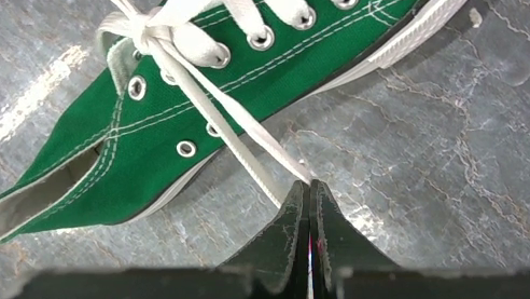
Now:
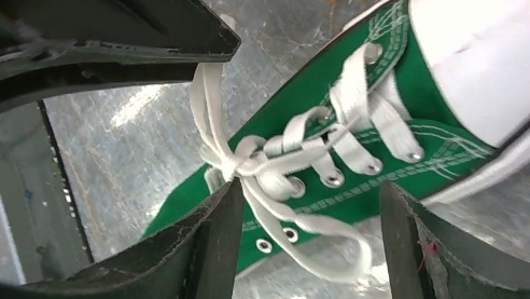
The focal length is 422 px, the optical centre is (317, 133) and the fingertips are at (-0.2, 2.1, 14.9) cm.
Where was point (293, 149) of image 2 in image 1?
[213, 7]
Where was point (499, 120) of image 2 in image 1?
out of view
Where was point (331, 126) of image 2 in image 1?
out of view
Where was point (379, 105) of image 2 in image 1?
out of view
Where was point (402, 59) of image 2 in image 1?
out of view
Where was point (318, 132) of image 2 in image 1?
out of view
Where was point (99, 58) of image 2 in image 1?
out of view
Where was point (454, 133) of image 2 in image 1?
out of view
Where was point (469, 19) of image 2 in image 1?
out of view
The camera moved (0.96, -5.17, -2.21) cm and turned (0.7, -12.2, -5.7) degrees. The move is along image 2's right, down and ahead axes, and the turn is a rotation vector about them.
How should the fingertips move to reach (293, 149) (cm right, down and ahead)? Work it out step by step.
Match in image 1: (213, 7)
Lens distortion: small
Without the rotation = (213, 7) rotated by (-0.7, 12.2, 5.7) degrees = (317, 11)
Disparity in y = 11 - 149 = -138 px
Pixels from centre = 11 - 133 = -122 px
Depth = (focal length * move down - pixels from centre * move ahead) / disparity = (422 * (-5.17) - (-122) * (-2.21)) / (-138) = (-2181.74 - 269.62) / (-138) = -2451.36 / (-138) = 17.8 cm
Right of the camera = (x - centre x) * depth / focal length = (293 - 317) * 17.8 / 422 = -1.0 cm
Down from the camera = (y - centre y) * depth / focal length = (149 - 133) * 17.8 / 422 = 0.7 cm
From the fingertips = (right, down, depth) - fingertips = (-1.0, 0.7, 17.8) - (-0.2, 2.1, 14.9) = (-0.8, -1.4, 2.9) cm
Is that point where the fingertips would close? no
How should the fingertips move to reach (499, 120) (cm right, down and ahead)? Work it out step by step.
Match in image 1: out of view, so can't triangulate
Depth by eye: about 15.2 cm
Right of the camera = (x - centre x) * depth / focal length = (499 - 317) * 15.2 / 422 = 6.6 cm
Down from the camera = (y - centre y) * depth / focal length = (120 - 133) * 15.2 / 422 = -0.5 cm
From the fingertips = (right, down, depth) - fingertips = (6.6, -0.5, 15.2) - (-0.2, 2.1, 14.9) = (6.8, -2.6, 0.3) cm
Is that point where the fingertips would close? no
